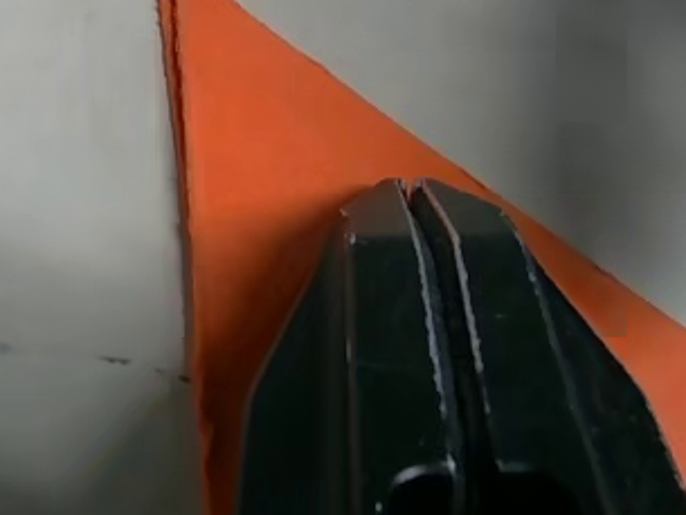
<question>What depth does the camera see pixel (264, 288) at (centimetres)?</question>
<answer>approximately 9 cm</answer>
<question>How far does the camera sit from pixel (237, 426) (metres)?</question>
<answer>approximately 0.08 m</answer>
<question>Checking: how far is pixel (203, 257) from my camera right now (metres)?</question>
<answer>approximately 0.09 m</answer>
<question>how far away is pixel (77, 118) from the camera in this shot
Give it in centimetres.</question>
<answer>approximately 10 cm</answer>
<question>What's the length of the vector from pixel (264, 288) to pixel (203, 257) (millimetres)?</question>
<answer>approximately 7 mm</answer>
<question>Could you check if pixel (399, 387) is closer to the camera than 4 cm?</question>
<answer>no</answer>
